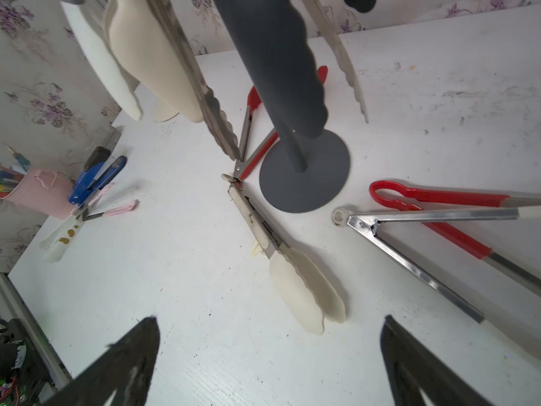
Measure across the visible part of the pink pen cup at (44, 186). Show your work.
Real span ≈ 8.9 cm
Opposite edges: (36, 210), (50, 171)
Apparent span = √((50 - 36)² + (210 - 171)²) = 41 px
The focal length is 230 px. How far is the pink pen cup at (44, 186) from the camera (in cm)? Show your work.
Depth = focal length × real span / apparent span = 230 × 8.9 / 41 = 49.9 cm
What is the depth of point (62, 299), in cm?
44.7
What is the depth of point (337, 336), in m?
0.24
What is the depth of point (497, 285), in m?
0.21
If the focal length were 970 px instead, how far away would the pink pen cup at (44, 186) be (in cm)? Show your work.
Depth = focal length × real span / apparent span = 970 × 8.9 / 41 = 210.6 cm
